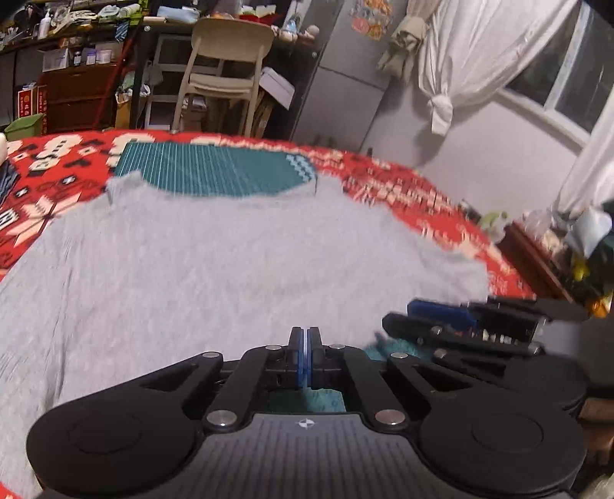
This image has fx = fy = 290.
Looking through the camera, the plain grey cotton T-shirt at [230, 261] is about 8.7 inches away.
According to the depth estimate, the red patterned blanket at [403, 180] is 22.0 inches from the camera.
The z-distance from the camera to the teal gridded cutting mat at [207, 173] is 13.1 inches.
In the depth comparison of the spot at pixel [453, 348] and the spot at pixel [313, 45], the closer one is the spot at pixel [453, 348].
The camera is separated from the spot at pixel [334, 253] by 10.7 inches.
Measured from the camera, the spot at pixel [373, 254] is 11.6 inches away.
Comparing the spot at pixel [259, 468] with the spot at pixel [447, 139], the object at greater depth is the spot at pixel [447, 139].
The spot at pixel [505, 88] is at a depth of 36.9 inches.
